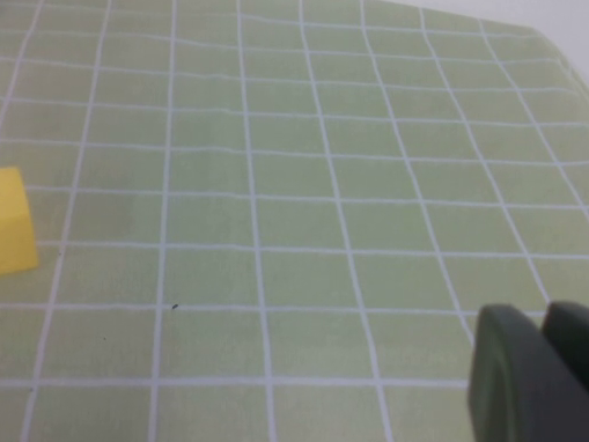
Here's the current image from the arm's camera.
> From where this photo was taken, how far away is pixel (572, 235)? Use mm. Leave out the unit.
412
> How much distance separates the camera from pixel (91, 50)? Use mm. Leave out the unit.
479
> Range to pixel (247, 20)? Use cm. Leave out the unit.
54.4
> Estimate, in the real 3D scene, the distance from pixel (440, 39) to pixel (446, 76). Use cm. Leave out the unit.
5.7
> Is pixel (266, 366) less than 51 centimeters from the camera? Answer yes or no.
yes
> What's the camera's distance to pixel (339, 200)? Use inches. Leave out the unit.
15.8
